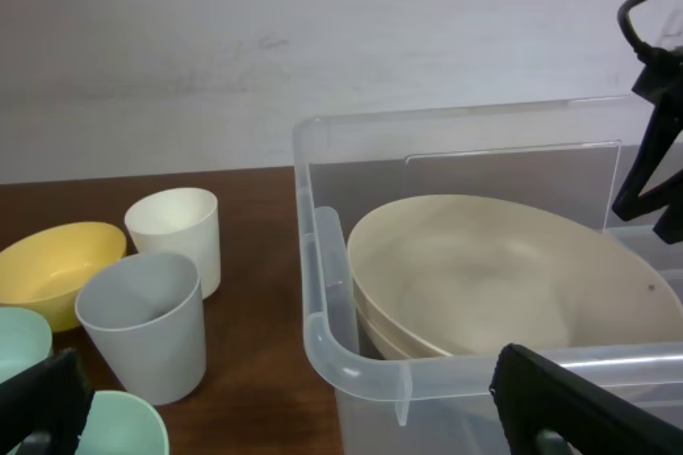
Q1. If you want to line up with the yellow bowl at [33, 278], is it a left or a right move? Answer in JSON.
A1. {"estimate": "left"}

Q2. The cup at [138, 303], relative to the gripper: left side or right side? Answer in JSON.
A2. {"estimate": "left"}

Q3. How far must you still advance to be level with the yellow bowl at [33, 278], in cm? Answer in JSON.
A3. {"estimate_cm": 26.1}

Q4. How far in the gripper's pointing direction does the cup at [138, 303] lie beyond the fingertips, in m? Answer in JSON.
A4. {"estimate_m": 0.172}

